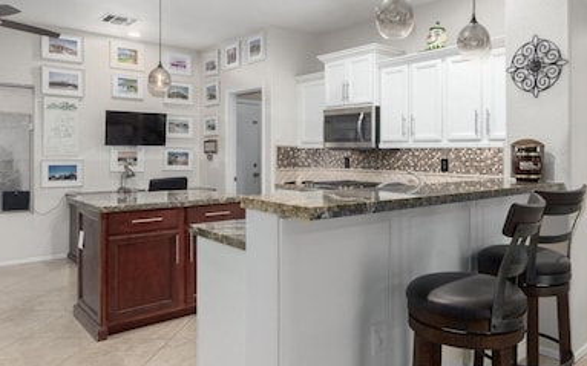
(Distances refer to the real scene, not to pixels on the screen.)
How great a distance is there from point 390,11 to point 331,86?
10.0ft

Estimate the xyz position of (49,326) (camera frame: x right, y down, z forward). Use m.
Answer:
(-1.78, 1.04, 3.83)

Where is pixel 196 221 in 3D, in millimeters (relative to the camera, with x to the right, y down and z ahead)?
(-742, 286, 3861)

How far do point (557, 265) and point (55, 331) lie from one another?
339 cm

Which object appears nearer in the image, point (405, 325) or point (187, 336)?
point (405, 325)

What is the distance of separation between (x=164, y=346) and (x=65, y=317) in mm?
1128

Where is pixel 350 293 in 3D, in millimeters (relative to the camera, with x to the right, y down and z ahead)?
(241, 445, 1968)

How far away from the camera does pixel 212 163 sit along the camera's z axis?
715 cm

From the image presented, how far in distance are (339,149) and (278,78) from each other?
1181 millimetres

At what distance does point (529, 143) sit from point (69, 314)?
3716 millimetres

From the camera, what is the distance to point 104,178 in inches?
260

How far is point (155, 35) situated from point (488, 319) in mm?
5983

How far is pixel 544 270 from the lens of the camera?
2147 millimetres

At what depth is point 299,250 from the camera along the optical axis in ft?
5.86

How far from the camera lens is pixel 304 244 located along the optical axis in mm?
1799

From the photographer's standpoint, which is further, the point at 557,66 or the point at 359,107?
the point at 359,107

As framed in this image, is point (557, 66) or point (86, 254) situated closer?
point (557, 66)

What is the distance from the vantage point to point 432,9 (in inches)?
186

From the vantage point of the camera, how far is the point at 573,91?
2758 millimetres

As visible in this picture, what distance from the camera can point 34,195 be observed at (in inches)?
241

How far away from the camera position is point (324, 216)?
1599 mm

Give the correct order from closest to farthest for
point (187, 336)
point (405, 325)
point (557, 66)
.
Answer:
point (405, 325)
point (557, 66)
point (187, 336)

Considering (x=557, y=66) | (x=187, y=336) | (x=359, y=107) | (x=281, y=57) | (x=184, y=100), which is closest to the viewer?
(x=557, y=66)
